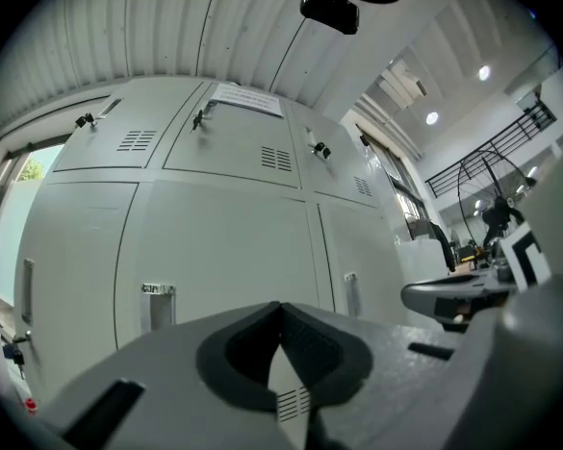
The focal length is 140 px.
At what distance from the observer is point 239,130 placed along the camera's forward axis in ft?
0.945

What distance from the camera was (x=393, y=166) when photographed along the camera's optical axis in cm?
361.6

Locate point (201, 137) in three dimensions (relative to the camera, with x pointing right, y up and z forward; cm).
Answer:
(-15.6, 17.3, 24.1)

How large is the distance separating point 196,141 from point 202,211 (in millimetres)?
153

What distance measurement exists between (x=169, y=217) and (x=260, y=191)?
5.78 inches

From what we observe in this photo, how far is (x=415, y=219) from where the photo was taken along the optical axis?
1.493 metres

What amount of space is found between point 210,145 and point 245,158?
0.074m

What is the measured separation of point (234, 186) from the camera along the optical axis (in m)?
0.230

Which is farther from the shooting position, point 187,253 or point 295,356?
point 187,253

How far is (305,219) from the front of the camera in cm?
26.2

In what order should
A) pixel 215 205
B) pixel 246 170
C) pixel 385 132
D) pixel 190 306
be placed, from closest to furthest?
pixel 190 306
pixel 215 205
pixel 246 170
pixel 385 132

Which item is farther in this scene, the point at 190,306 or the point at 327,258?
the point at 327,258

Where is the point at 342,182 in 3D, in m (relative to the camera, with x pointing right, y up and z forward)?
(0.162, 0.116, 0.365)

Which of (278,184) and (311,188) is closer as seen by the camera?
(278,184)

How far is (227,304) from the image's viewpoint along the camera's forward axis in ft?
0.527

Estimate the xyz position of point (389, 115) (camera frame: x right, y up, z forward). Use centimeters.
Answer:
(310.4, 319.5, 306.0)

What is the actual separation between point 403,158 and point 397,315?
21.076 feet

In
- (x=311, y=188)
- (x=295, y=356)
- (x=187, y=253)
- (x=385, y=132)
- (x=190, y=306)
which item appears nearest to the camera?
(x=295, y=356)

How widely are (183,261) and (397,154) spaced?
20.836 ft

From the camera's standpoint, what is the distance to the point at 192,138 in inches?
9.16

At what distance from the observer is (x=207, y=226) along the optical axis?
188 millimetres

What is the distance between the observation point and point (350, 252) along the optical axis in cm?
27.1

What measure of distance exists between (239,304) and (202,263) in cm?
7.0
